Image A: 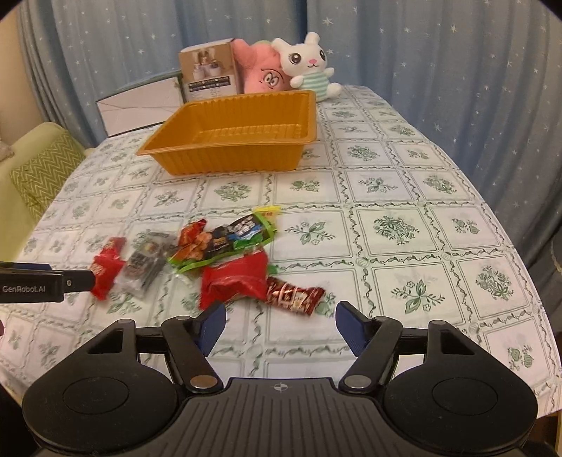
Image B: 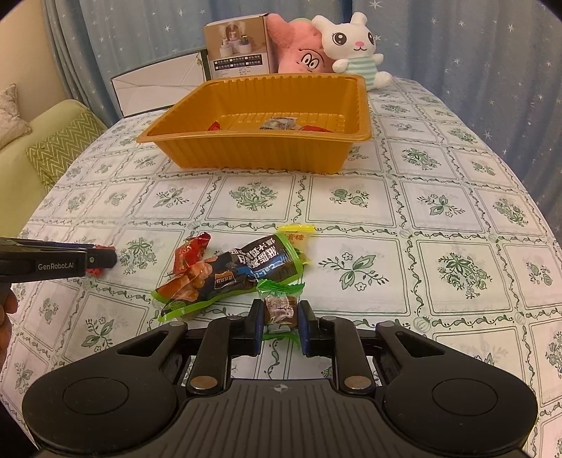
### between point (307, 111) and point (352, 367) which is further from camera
It's point (307, 111).

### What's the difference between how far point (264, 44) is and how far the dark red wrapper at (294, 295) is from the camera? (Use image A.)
It's 11.9 inches deeper.

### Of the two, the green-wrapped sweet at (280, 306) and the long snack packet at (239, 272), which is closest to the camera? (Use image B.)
The green-wrapped sweet is closer.

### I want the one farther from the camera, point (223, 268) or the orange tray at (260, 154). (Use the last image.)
the orange tray at (260, 154)

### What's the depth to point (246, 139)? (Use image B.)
Maybe 9.9 inches.

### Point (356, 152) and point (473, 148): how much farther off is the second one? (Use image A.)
Approximately 13.9 inches.

